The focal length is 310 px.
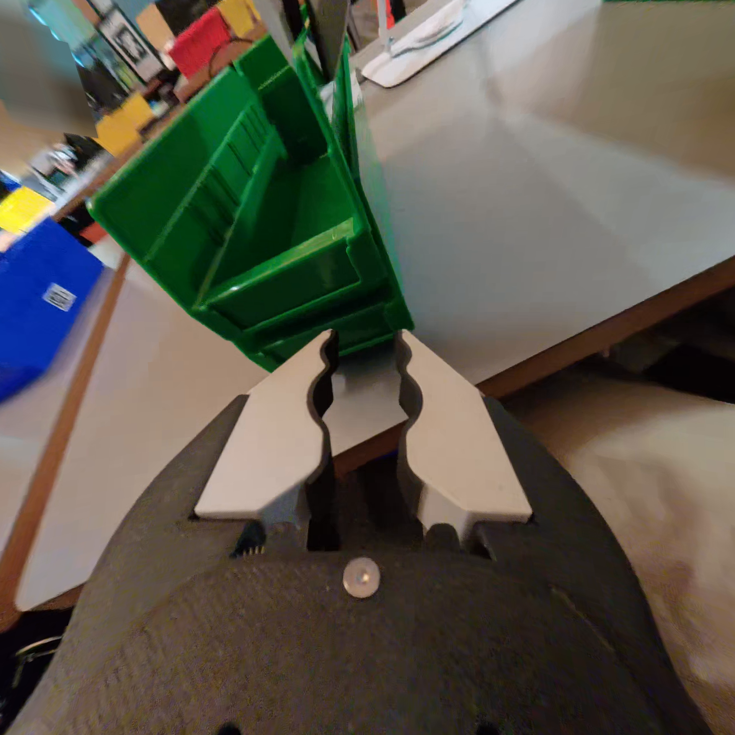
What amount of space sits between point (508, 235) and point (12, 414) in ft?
2.12

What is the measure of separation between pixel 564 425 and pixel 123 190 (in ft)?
1.02

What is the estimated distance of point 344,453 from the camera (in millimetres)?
191

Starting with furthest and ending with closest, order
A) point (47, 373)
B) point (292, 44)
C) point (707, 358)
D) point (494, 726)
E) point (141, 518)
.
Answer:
point (47, 373)
point (707, 358)
point (292, 44)
point (141, 518)
point (494, 726)

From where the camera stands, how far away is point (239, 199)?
22.0 cm

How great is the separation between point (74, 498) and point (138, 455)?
0.08m

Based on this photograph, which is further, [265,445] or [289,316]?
[289,316]

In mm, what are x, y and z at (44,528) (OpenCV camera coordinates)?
(-291, 145, 278)

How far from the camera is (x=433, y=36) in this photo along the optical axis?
1.480 ft

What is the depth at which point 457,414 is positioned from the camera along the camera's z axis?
88 millimetres

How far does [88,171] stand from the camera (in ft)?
5.31

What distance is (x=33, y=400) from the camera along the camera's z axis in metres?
0.42

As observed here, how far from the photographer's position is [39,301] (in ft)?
1.56

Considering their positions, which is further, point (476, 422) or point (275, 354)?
point (275, 354)

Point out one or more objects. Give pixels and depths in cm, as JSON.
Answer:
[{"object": "blue box", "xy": [36, 301], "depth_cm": 46.9}]

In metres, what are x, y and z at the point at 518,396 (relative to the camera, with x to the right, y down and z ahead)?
(0.135, 0.026, 0.276)

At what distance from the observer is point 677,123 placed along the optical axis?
0.20m

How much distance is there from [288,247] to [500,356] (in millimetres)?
198
